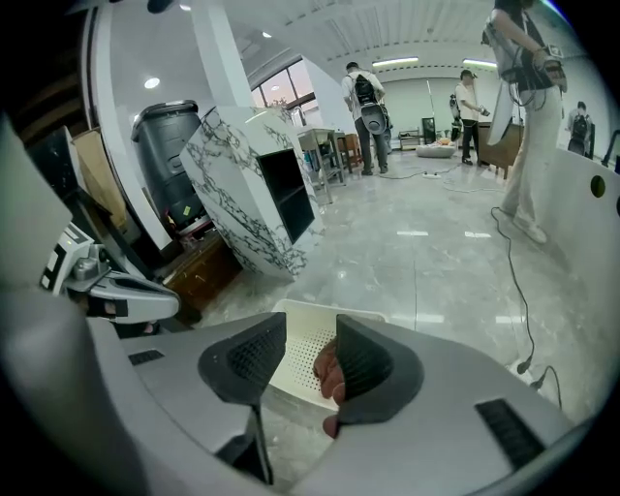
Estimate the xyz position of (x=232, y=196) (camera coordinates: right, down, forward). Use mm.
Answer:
(-328, -192, 559)

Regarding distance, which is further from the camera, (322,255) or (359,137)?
(359,137)

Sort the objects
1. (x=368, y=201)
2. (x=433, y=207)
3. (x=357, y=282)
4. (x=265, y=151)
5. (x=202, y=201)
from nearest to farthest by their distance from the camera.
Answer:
(x=265, y=151)
(x=357, y=282)
(x=202, y=201)
(x=433, y=207)
(x=368, y=201)

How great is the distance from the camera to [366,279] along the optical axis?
628mm

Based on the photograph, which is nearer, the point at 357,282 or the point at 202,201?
the point at 357,282

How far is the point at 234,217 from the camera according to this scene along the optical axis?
0.641 m

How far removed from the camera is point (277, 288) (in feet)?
2.440

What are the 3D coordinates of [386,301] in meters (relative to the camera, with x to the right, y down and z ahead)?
(0.298, 0.236, 0.514)

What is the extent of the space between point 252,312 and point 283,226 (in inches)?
17.67

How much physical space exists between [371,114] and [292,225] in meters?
2.184

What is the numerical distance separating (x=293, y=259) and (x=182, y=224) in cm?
86.0

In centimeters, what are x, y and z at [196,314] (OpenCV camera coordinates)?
(-67.9, 43.3, 69.0)

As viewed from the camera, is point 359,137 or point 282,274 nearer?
point 282,274

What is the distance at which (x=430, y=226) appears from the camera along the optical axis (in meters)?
0.775

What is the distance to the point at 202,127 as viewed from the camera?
1.295ft

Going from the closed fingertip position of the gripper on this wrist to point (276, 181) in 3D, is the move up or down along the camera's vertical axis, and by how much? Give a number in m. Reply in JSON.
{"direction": "up", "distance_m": 0.316}

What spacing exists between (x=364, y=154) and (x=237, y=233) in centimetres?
224.9

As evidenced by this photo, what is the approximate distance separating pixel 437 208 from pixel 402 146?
5015 millimetres

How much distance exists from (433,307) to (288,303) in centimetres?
53.5

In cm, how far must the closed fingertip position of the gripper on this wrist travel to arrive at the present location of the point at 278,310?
42.6

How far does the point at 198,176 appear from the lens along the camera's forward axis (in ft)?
1.921

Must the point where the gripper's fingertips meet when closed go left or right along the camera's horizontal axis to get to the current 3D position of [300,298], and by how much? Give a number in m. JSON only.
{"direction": "left", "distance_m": 0.036}

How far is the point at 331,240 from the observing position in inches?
37.69

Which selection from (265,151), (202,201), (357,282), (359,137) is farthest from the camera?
(359,137)

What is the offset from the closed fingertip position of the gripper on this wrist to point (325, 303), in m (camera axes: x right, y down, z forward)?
(0.070, 0.211, 0.487)

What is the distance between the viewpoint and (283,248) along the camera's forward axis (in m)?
0.667

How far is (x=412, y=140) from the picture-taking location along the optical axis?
3858 mm
